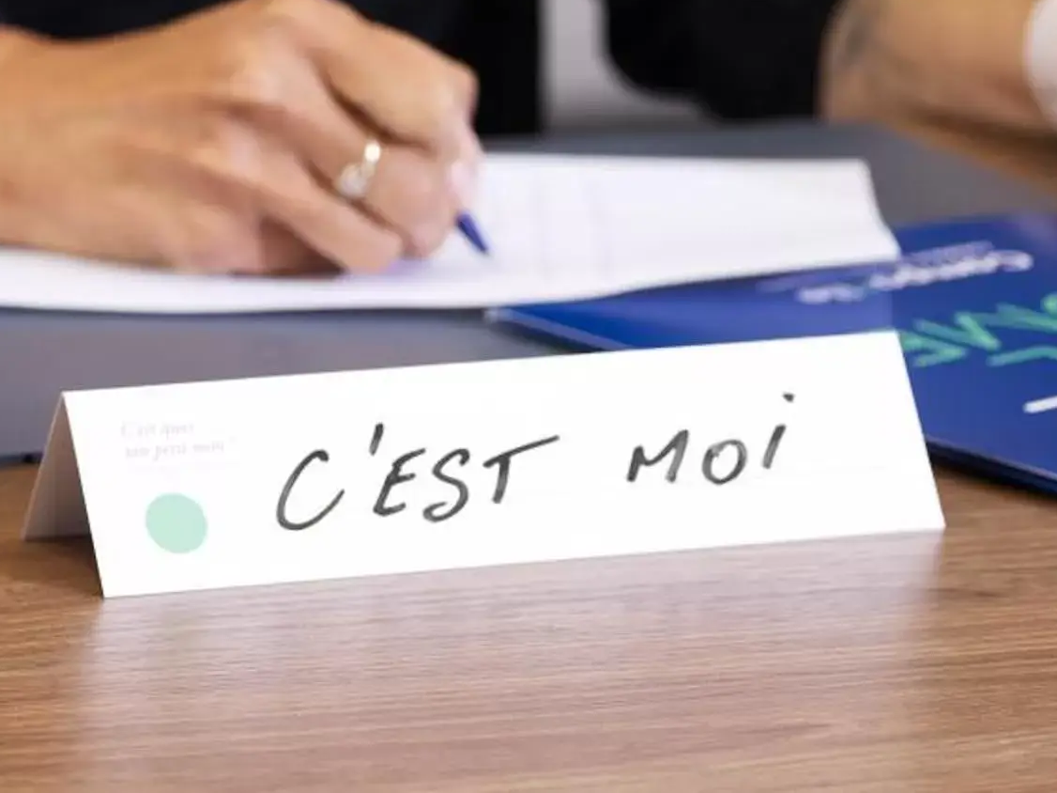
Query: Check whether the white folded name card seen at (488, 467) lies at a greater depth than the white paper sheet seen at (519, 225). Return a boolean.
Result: False
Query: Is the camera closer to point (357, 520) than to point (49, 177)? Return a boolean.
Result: True
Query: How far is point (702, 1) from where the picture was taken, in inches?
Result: Around 53.5 in.
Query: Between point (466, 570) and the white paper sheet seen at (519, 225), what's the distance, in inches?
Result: Around 9.8 in.
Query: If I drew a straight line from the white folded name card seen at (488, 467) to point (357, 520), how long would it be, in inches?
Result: Around 1.1 in.
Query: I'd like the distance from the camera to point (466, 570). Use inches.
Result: Around 31.5 in.
